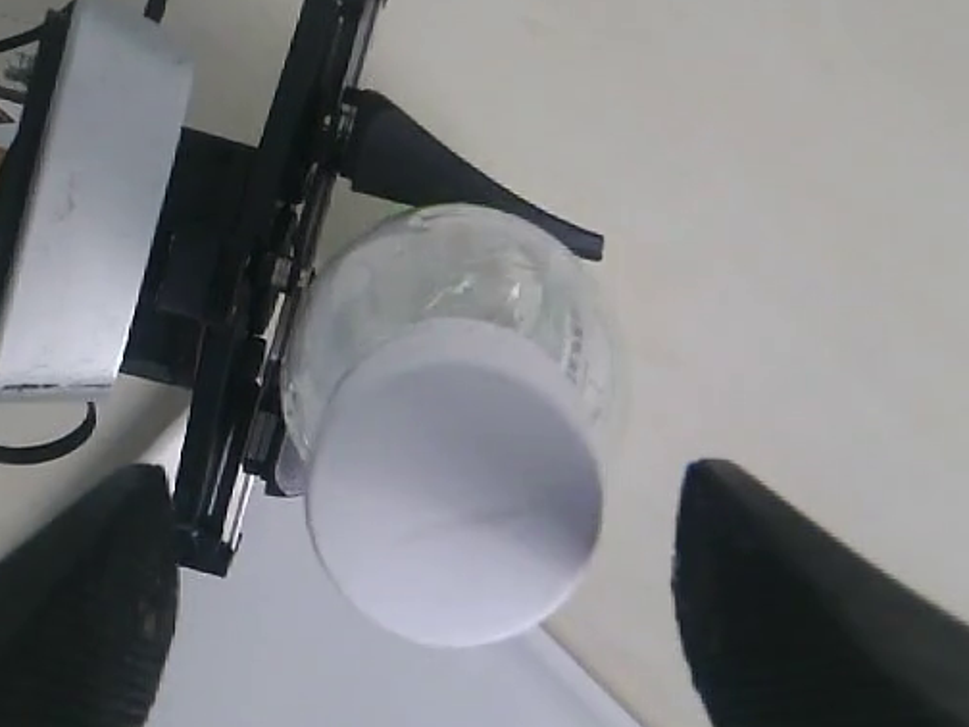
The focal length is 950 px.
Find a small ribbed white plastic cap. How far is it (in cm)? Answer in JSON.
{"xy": [452, 489], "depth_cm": 11.6}
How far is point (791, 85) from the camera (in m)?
0.36
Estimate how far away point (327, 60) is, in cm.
21.4
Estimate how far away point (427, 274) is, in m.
0.16
